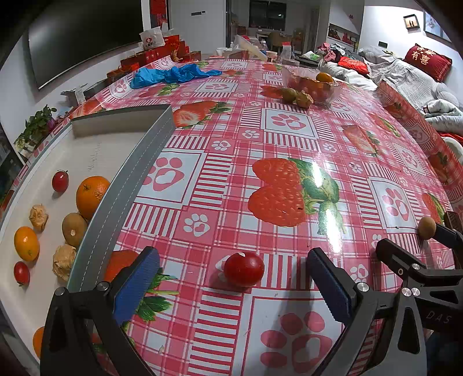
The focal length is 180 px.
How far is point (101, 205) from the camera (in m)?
0.095
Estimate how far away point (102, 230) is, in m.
0.097
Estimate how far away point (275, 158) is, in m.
0.173
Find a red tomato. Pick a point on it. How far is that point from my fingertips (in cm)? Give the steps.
Where the fingertips would meet: pixel (233, 244), depth ≈ 13.1 cm
Red tomato: pixel (244, 269), depth ≈ 9.2 cm
Forward = object depth - fingertip depth = 9.2 - 13.1 = -3.9 cm
Right of the fingertips ≈ 0.6 cm
Down from the fingertips ≈ 0.5 cm
Straight-line distance = sqrt(forward^2 + right^2 + down^2) = sqrt((-3.9)^2 + 0.6^2 + 0.5^2) = 4.0 cm
